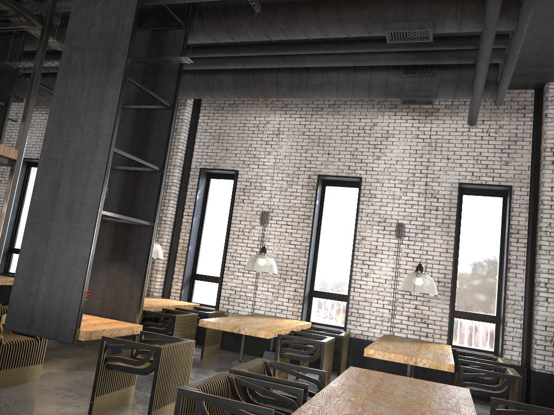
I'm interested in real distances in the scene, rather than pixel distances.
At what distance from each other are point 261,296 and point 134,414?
14.0 feet

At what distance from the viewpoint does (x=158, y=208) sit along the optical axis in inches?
213

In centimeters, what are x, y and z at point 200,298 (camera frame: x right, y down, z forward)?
(-149, 197, 940)

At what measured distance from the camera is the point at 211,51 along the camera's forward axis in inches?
277

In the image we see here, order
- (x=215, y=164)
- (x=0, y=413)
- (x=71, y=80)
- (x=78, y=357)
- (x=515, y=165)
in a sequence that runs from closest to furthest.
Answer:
(x=0, y=413) < (x=71, y=80) < (x=78, y=357) < (x=515, y=165) < (x=215, y=164)

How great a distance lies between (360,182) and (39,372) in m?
5.61

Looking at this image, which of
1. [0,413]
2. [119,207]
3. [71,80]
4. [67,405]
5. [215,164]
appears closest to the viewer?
[0,413]

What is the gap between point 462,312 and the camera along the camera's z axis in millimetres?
7831

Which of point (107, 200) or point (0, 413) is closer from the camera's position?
point (0, 413)

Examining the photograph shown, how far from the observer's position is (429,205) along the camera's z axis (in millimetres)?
8056

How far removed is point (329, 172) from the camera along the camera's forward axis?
8.72m

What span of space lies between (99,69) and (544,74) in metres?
6.40

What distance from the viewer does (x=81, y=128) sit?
4749mm

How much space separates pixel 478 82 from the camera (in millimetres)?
6227

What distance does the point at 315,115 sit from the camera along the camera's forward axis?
9021 mm

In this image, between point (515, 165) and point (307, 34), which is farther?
point (515, 165)

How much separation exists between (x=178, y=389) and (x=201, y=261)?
6.62 metres

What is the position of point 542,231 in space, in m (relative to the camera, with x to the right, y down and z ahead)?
(3.99, 0.51, 7.19)

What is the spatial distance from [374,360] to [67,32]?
6453mm

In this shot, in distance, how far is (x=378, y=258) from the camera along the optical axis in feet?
26.8

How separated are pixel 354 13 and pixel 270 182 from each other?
4288 millimetres

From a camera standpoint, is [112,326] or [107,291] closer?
[112,326]

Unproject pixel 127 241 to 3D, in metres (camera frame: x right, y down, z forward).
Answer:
(-1.71, 0.51, 5.50)
